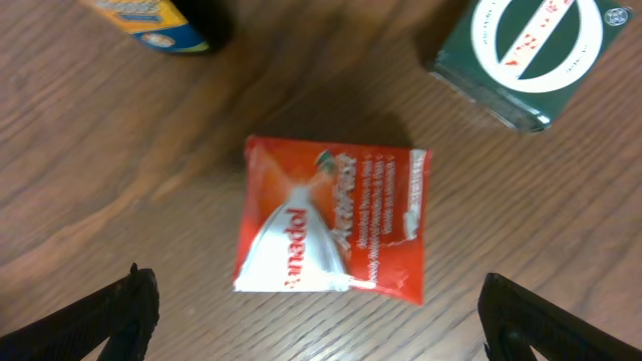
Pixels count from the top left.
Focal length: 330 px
- how far left or right do the fingers have to go to be in line with the red pack
A rough figure will do.
- Right: 6 millimeters
- By how much should the gripper move forward to bring its tips level with the green Zam-Buk box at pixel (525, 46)? A rough figure will do.
- 83 millimeters
- Sideways, where's the green Zam-Buk box compared to the fingertips? A rough figure will do.
- Right: 91 millimeters
